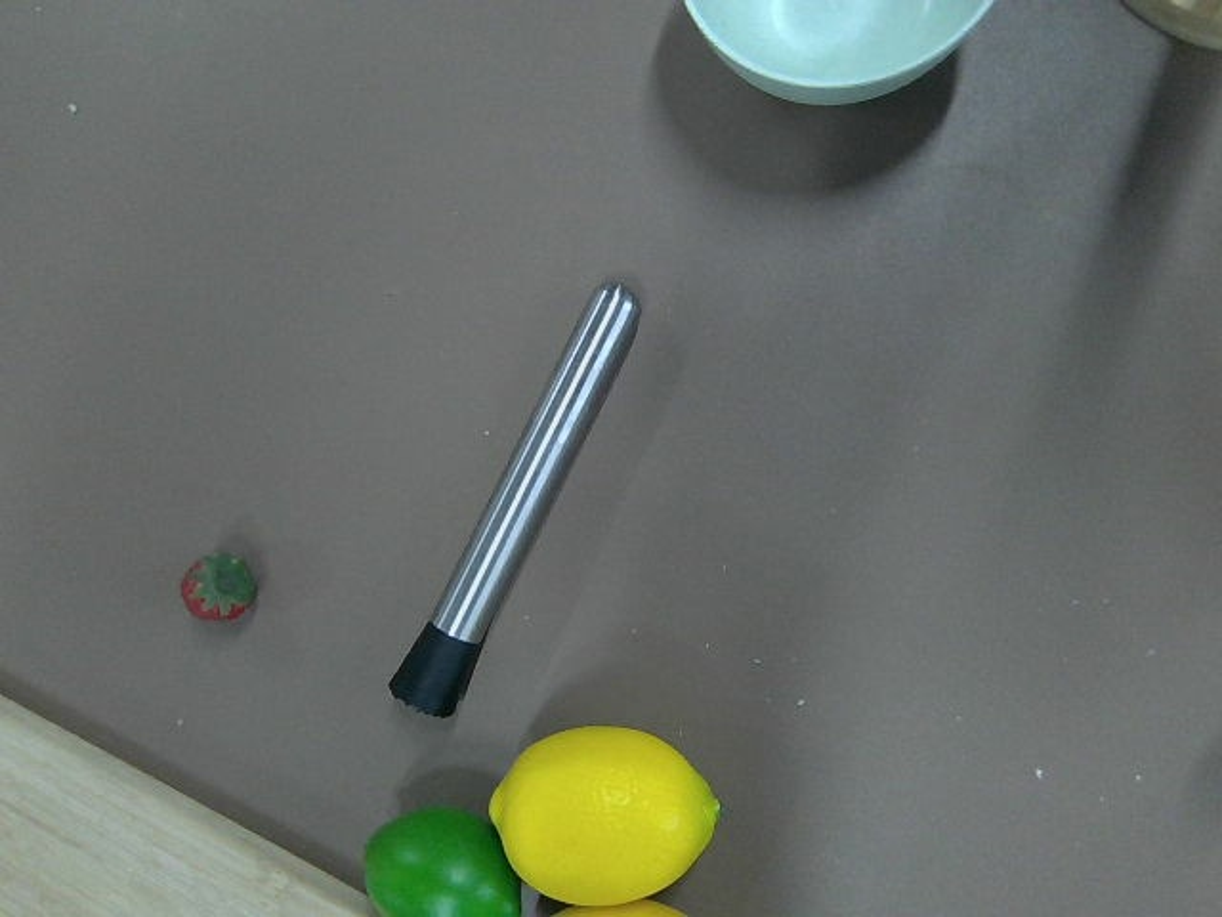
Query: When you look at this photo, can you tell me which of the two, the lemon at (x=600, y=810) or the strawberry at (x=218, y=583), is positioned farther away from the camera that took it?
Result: The strawberry.
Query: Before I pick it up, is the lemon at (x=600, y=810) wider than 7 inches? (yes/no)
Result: No.
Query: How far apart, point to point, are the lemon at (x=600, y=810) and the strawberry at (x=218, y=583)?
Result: 8.2 inches.
